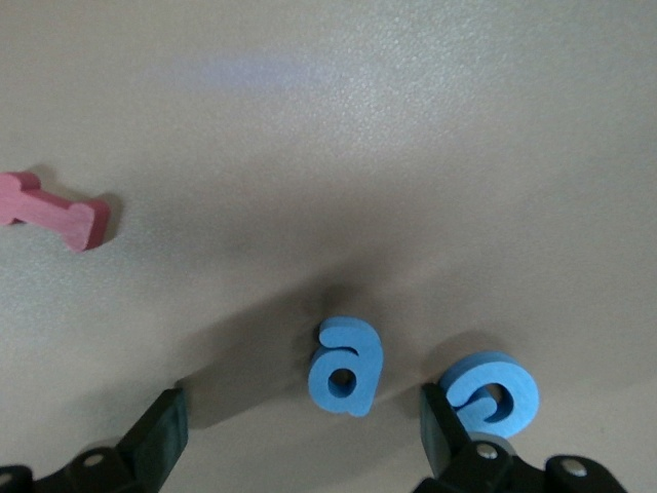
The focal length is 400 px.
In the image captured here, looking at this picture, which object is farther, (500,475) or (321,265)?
(321,265)

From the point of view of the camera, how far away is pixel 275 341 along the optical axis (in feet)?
0.461

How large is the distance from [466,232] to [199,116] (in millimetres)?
93

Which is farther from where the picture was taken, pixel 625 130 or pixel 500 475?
pixel 625 130

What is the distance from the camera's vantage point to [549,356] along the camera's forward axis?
0.465 ft

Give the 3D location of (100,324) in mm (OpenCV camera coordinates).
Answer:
(-81, 27, 139)

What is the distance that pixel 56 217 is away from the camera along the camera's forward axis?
12.2 centimetres

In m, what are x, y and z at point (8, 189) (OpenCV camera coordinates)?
(-0.098, -0.018, 0.120)

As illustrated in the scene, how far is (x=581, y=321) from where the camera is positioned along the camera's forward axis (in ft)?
0.455

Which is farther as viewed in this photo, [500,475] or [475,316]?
[475,316]

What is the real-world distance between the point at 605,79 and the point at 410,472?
15.2 centimetres

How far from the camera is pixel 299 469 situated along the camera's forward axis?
0.153 metres

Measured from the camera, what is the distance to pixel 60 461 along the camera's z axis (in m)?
0.151

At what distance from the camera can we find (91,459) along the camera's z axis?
102 mm

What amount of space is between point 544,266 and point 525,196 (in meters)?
0.025

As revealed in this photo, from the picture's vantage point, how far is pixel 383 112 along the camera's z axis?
0.403 feet

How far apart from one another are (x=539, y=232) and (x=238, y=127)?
0.340ft
